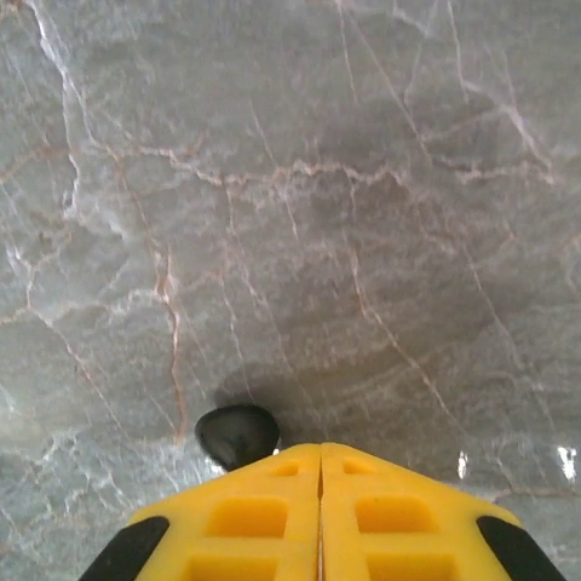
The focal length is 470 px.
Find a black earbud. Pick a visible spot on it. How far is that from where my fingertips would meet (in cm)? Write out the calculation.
Where the fingertips would meet: pixel (322, 464), depth: about 9.3 cm
Black earbud: pixel (236, 432), depth: about 9.2 cm
Ahead = object depth - fingertip depth = 9.2 - 9.3 = -0.1 cm
Right of the fingertips: about -1.7 cm
Down from the fingertips: about -0.7 cm
Distance = sqrt(ahead^2 + right^2 + down^2) = sqrt((-0.1)^2 + (-1.7)^2 + (-0.7)^2) = 1.8 cm
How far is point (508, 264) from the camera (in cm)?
8.3
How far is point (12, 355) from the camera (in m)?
0.10
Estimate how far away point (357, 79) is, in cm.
7.9
